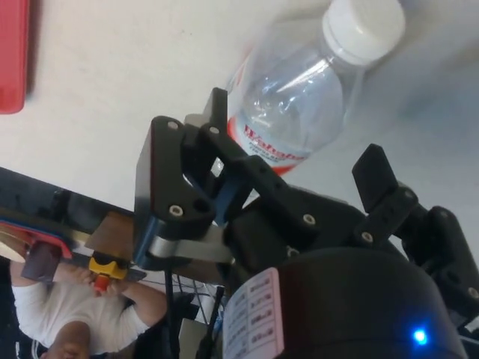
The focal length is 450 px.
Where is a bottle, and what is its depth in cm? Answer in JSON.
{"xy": [299, 81], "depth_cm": 22.3}
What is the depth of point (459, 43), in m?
0.236
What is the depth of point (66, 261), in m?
1.497
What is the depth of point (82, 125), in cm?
42.4
